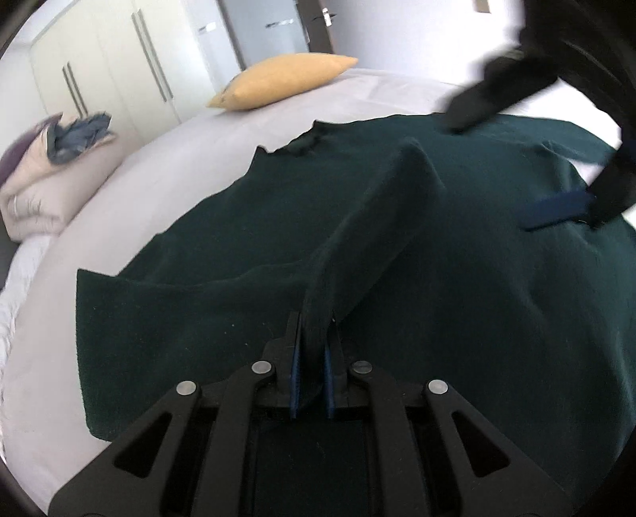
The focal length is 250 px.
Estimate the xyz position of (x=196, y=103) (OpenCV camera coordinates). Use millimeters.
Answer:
(-1046, -1381, 1706)

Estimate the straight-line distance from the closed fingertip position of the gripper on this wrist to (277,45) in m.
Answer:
2.272

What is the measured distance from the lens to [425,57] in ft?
4.393

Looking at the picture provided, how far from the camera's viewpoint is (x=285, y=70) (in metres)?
0.603

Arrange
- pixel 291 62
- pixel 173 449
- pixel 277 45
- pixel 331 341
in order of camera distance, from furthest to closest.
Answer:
pixel 277 45 → pixel 291 62 → pixel 331 341 → pixel 173 449

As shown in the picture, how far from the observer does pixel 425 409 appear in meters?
0.062

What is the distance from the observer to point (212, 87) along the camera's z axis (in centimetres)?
164.3

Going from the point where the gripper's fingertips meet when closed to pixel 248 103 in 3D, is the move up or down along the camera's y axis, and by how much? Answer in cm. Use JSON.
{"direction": "up", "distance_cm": 49.5}

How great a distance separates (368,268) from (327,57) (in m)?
0.863

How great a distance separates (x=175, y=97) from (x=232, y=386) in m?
2.458

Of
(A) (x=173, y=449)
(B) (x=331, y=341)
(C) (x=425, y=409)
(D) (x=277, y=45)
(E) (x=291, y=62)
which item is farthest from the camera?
(D) (x=277, y=45)

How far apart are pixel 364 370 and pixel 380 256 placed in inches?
2.90

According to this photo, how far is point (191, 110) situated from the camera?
1739mm

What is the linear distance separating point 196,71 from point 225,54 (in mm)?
292

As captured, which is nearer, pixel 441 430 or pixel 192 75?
pixel 441 430

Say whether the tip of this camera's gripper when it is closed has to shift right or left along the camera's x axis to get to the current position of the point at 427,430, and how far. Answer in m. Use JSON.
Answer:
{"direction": "right", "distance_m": 0.033}

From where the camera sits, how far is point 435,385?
6.8 centimetres

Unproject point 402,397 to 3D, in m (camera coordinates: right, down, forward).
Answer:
(0.026, 0.041, 0.064)

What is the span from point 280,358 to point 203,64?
7.742ft

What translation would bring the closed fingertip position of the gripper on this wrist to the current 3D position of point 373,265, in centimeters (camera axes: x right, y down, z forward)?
(3.2, -3.2, 0.5)

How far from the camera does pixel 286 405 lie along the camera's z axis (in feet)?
0.216

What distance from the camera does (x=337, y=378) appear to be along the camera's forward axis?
76 mm

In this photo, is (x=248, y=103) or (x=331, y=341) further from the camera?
(x=248, y=103)

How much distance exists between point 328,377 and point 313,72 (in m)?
0.844

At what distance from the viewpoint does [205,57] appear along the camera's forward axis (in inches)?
55.90

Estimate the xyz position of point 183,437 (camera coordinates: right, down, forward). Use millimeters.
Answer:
(-35, 47, 47)

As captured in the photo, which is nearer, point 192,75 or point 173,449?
point 173,449
